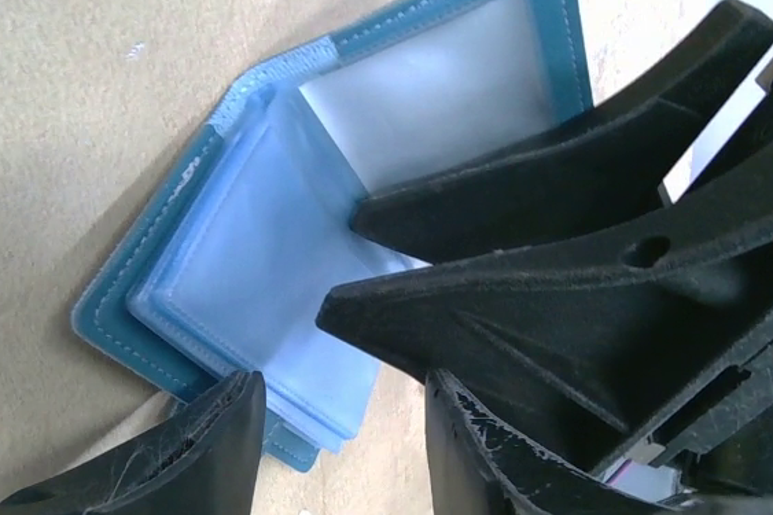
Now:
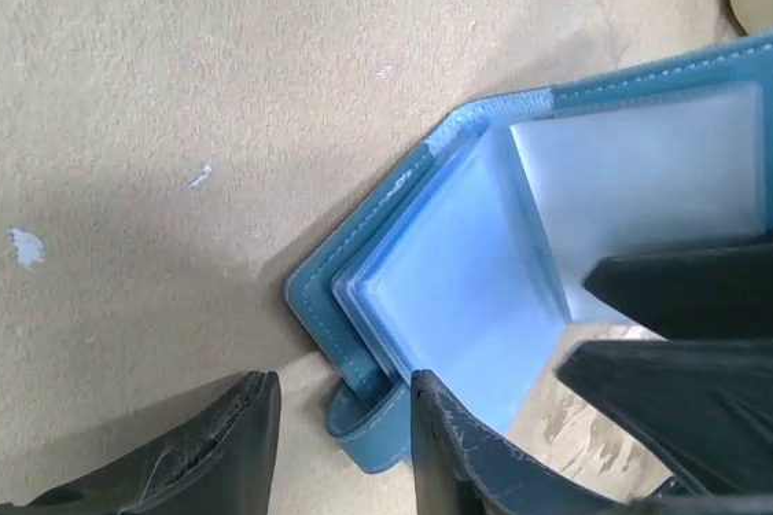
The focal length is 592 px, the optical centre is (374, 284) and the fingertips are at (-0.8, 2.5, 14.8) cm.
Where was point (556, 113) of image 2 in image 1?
[342, 62]
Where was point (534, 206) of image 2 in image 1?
[350, 171]
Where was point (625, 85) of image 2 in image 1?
[401, 17]
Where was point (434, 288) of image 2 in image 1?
[250, 281]
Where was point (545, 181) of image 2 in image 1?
[351, 138]
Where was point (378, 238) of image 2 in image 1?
[169, 239]
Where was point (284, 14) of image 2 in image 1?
out of view
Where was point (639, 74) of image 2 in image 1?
[411, 2]
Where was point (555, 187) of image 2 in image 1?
[362, 142]
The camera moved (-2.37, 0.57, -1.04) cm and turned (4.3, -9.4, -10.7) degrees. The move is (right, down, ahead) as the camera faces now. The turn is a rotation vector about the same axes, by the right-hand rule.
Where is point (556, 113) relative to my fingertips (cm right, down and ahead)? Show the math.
In image 1: (342, 62)
Lens distortion: small
Without the rotation = (342, 62) rotated by (-4.3, 9.4, 10.7) degrees = (476, 116)
Parallax in x = 476 - 556 = -80 px
Pixels from centre = 476 - 374 = 102 px
Depth = (focal length * move right - pixels from centre * move ahead) / parallax = (592 * (-2.37) - 102 * (-1.04)) / (-80) = (-1403.04 - (-106.08)) / (-80) = -1296.96 / (-80) = 16.2 cm
Right of the camera = (x - centre x) * depth / focal length = (556 - 374) * 16.2 / 592 = 5.0 cm
Down from the camera = (y - centre y) * depth / focal length = (113 - 284) * 16.2 / 592 = -4.7 cm
From the fingertips = (right, down, depth) - fingertips = (5.0, -4.7, 16.2) - (-0.8, 2.5, 14.8) = (5.8, -7.2, 1.4) cm
Between the fingers? no
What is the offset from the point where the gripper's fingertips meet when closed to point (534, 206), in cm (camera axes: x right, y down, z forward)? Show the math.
In image 1: (350, 171)
Lens distortion: small
Without the rotation = (350, 171) rotated by (-4.3, 9.4, 10.7) degrees = (464, 222)
Parallax in x = 464 - 534 = -70 px
Pixels from centre = 464 - 374 = 90 px
Depth = (focal length * move right - pixels from centre * move ahead) / parallax = (592 * (-2.37) - 90 * (-1.04)) / (-70) = (-1403.04 - (-93.6)) / (-70) = -1309.44 / (-70) = 18.7 cm
Right of the camera = (x - centre x) * depth / focal length = (534 - 374) * 18.7 / 592 = 5.1 cm
Down from the camera = (y - centre y) * depth / focal length = (206 - 284) * 18.7 / 592 = -2.5 cm
From the fingertips = (right, down, depth) - fingertips = (5.1, -2.5, 18.7) - (-0.8, 2.5, 14.8) = (5.9, -5.0, 3.9) cm
Between the fingers? no
